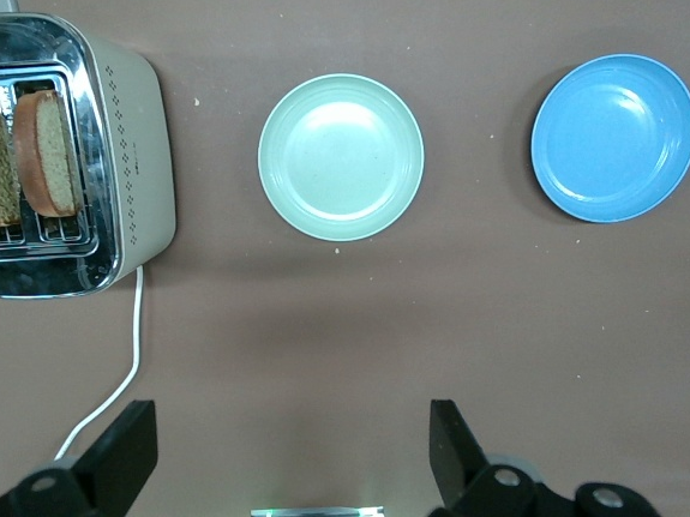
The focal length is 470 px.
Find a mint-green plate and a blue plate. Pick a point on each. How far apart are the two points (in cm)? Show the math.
Mint-green plate: pixel (341, 156), depth ≈ 57.4 cm
Blue plate: pixel (615, 137), depth ≈ 56.4 cm
Difference in the image plane ≈ 33.5 cm
Depth difference = 57.4 − 56.4 = 1.0 cm
Total distance = √(difference in the image plane² + depth difference²) = √(33.5² + 1.0²) = 33.5 cm
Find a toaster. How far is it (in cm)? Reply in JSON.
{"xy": [129, 145], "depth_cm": 44.8}
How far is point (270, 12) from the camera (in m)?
0.547
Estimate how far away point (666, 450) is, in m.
0.658
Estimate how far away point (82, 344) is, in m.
0.630
